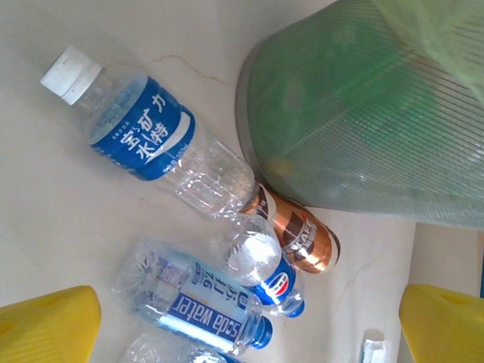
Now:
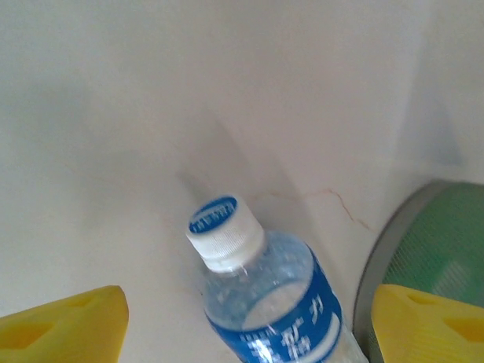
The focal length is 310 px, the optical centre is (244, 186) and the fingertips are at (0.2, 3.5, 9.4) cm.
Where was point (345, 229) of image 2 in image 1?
[200, 85]
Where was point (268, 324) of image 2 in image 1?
[124, 117]
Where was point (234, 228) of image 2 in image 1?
[68, 57]
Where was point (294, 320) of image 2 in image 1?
[143, 111]
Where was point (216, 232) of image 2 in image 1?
[55, 64]
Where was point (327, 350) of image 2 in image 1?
[185, 135]
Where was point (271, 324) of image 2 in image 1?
[126, 116]
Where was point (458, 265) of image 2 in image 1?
[294, 82]
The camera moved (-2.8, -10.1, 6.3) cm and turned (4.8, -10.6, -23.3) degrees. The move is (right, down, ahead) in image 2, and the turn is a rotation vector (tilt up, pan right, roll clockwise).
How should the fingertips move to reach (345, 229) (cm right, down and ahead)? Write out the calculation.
In image 1: (200, 85)
Lens distortion: small
With the camera's turn undone = (200, 85) rotated by (-4.8, 10.6, 23.3) degrees = (294, 115)
Parallax in y = 115 - 229 = -114 px
Pixels from centre = 115 - 186 = -71 px
Depth = (focal length · move down - pixels from centre · move ahead) / parallax = (310 · (-10.1) - (-71) · 6.3) / (-114) = (-3131 - (-447.3)) / (-114) = -2683.7 / (-114) = 23.5 cm
Right of the camera = (x - centre x) · depth / focal length = (345 - 244) · 23.5 / 310 = 7.7 cm
Down from the camera = (y - centre y) · depth / focal length = (229 - 186) · 23.5 / 310 = 3.3 cm
From the fingertips = (right, down, depth) - fingertips = (7.7, 3.3, 23.5) - (0.2, 3.5, 9.4) = (7.5, -0.2, 14.1) cm
Between the fingers? no
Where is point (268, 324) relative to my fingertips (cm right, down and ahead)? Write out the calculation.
In image 1: (124, 117)
Lens distortion: small
With the camera's turn undone = (124, 117) rotated by (-4.8, 10.6, 23.3) degrees = (215, 118)
Parallax in y = 118 - 324 = -206 px
Pixels from centre = 118 - 186 = -68 px
Depth = (focal length · move down - pixels from centre · move ahead) / parallax = (310 · (-10.1) - (-68) · 6.3) / (-206) = (-3131 - (-428.4)) / (-206) = -2702.6 / (-206) = 13.1 cm
Right of the camera = (x - centre x) · depth / focal length = (268 - 244) · 13.1 / 310 = 1.0 cm
Down from the camera = (y - centre y) · depth / focal length = (324 - 186) · 13.1 / 310 = 5.8 cm
From the fingertips = (right, down, depth) - fingertips = (1.0, 5.8, 13.1) - (0.2, 3.5, 9.4) = (0.8, 2.3, 3.7) cm
Between the fingers? no
